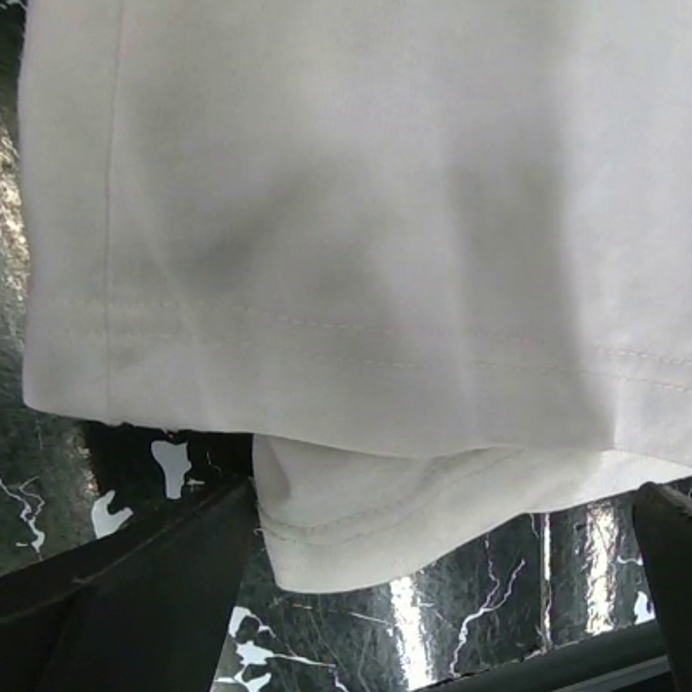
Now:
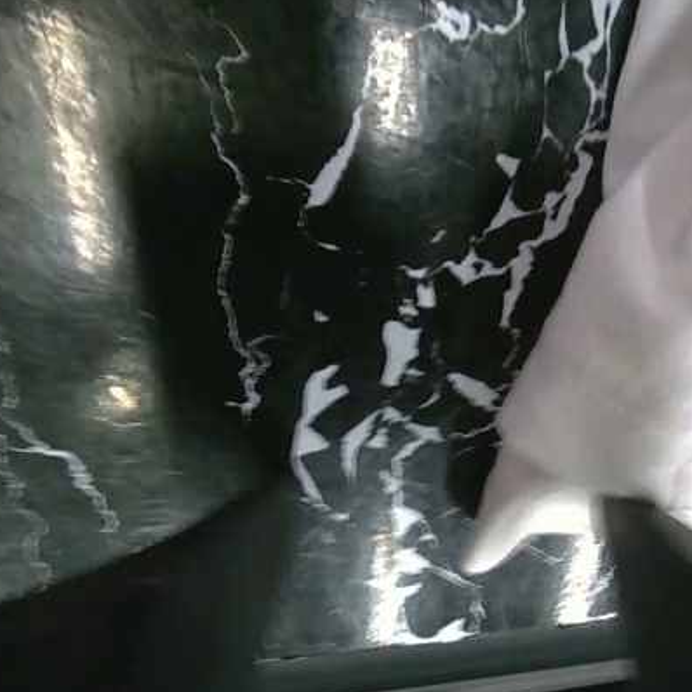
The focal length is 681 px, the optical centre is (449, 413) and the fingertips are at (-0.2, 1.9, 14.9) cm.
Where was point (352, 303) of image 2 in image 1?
[109, 432]
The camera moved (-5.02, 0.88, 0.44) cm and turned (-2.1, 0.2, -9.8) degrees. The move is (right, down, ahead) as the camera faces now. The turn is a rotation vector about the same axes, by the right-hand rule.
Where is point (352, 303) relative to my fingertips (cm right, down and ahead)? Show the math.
Match in image 1: (109, 432)
Lens distortion: small
Without the rotation = (109, 432) rotated by (2.1, -0.2, 9.8) degrees = (109, 349)
Disparity in x = 109 − 352 = -243 px
Pixels from centre = 109 − 449 = -340 px
Depth = (focal length × move right − pixels from centre × move ahead) ÷ disparity = (681 × (-5.02) − (-340) × 0.44) ÷ (-243) = (-3418.62 − (-149.6)) ÷ (-243) = -3269.02 ÷ (-243) = 13.5 cm
Right of the camera = (x − centre x) × depth ÷ focal length = (352 − 449) × 13.5 ÷ 681 = -1.9 cm
Down from the camera = (y − centre y) × depth ÷ focal length = (303 − 413) × 13.5 ÷ 681 = -2.2 cm
Offset = (right, down, depth) − fingertips = (-1.9, -2.2, 13.5) − (-0.2, 1.9, 14.9) = (-1.7, -4.1, -1.4) cm
Between the fingers? no
